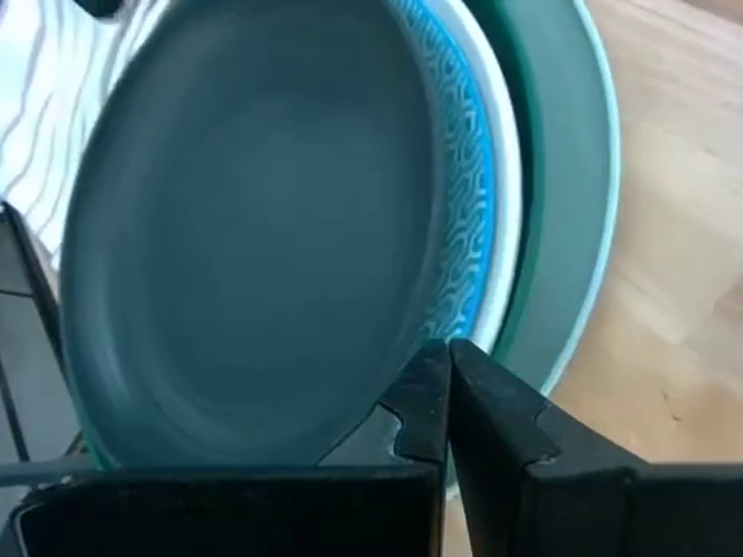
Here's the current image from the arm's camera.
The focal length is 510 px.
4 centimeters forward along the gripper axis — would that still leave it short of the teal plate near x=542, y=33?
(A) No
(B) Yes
(B)

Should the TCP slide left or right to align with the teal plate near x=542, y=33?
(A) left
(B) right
(B)

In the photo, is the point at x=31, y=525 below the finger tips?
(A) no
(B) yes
(B)

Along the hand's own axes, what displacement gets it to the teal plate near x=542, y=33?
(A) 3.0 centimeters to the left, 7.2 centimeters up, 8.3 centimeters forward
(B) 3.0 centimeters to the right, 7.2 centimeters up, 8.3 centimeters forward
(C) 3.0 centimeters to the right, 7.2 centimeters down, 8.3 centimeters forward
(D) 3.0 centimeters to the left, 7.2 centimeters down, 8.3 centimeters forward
(B)

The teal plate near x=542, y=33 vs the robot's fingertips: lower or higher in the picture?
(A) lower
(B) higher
(B)

